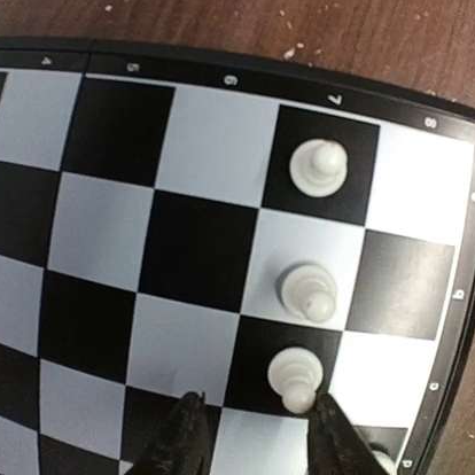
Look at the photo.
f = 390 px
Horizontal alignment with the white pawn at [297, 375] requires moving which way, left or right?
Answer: right
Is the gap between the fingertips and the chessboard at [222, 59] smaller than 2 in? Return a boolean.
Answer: False
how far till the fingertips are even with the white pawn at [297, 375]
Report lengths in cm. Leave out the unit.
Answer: 1.4
